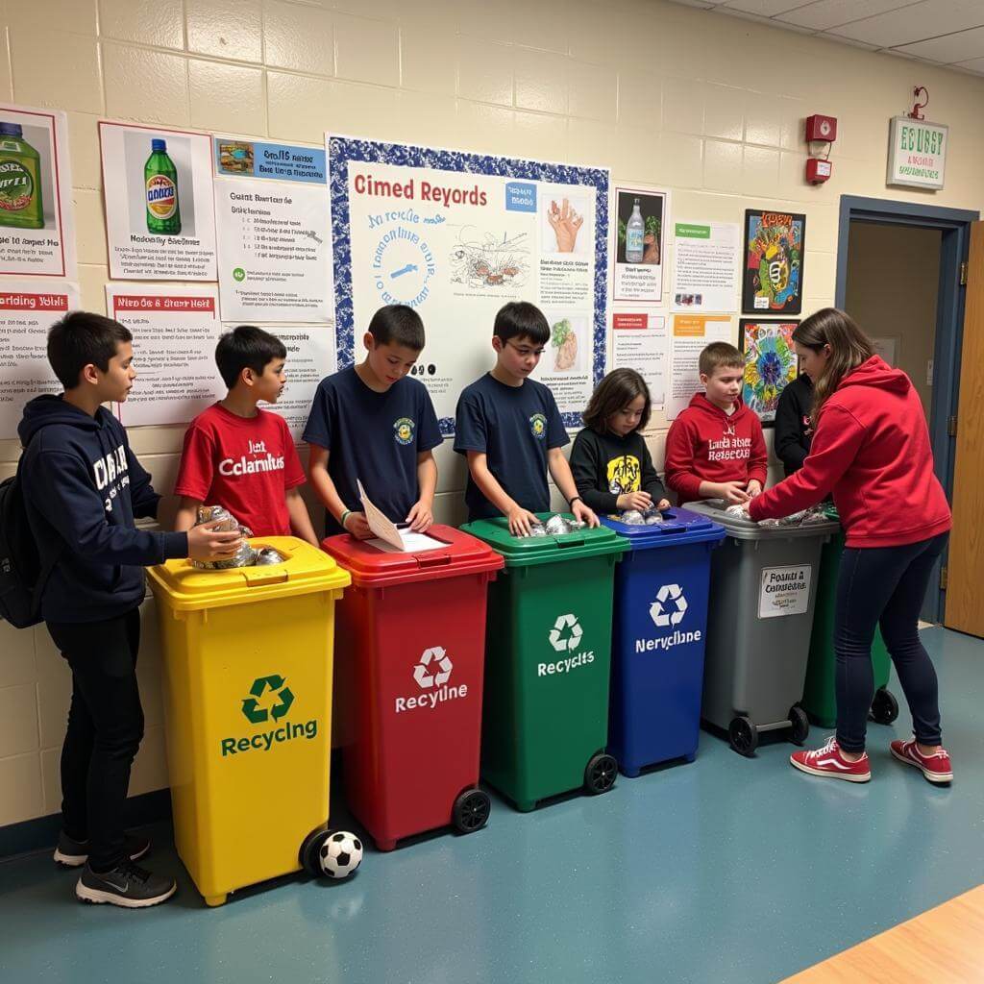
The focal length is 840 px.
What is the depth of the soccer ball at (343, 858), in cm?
243.0
